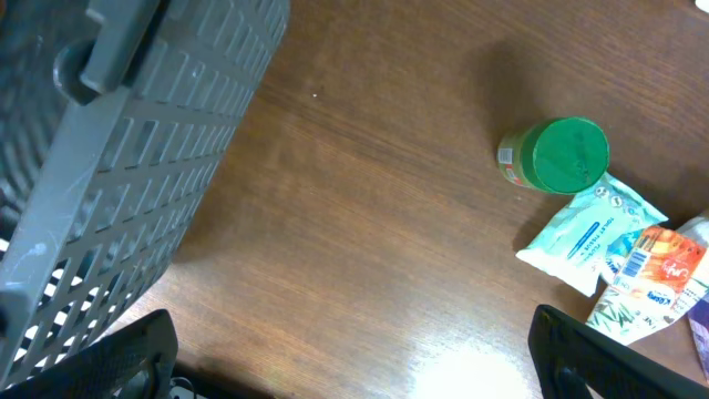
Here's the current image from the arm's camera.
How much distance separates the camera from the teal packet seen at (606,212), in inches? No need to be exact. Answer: Around 14 in.
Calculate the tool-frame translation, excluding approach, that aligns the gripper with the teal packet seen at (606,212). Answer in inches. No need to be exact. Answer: Right 10 in and down 4 in.
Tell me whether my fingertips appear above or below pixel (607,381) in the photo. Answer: Above.
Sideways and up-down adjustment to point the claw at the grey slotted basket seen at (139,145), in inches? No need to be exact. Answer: Left 4 in and up 1 in.
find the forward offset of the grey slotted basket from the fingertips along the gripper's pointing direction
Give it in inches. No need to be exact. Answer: Around 4 in.
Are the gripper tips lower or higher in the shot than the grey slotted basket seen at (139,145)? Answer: Lower.
